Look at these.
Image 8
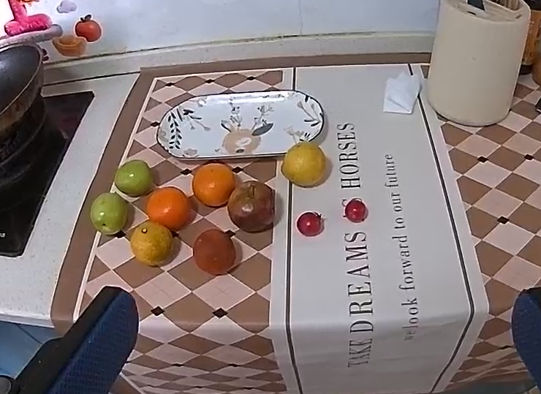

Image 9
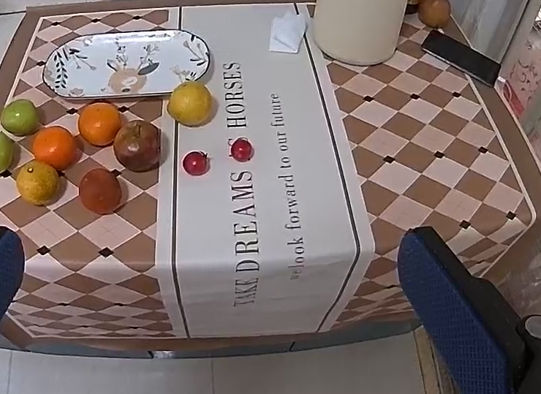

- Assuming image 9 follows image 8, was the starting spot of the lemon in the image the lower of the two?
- yes
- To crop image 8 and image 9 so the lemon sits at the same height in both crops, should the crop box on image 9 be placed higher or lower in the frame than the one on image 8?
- higher
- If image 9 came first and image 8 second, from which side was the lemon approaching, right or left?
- left
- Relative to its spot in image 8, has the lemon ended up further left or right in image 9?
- left
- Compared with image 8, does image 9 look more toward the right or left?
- right
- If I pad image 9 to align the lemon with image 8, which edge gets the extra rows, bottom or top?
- top
